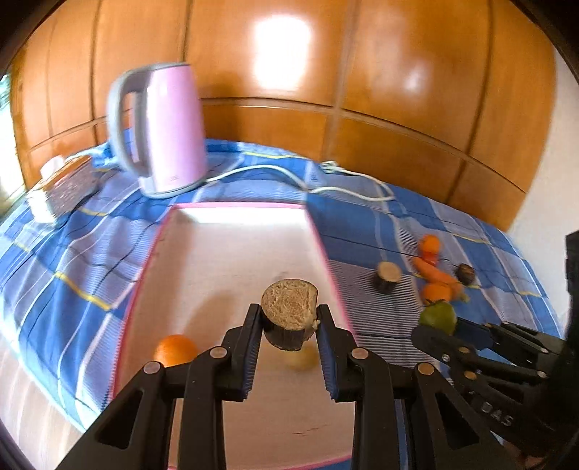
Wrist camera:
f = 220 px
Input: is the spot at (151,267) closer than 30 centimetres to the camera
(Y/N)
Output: Y.
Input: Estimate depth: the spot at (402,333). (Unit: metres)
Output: ~0.207 metres.
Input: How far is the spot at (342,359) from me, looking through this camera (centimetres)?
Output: ~7.7 centimetres.
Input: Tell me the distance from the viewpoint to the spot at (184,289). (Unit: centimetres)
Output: ~21.2 centimetres.
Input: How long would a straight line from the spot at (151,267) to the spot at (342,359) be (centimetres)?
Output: ~20.9 centimetres.
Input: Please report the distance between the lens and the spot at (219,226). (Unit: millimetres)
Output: ~295 millimetres.
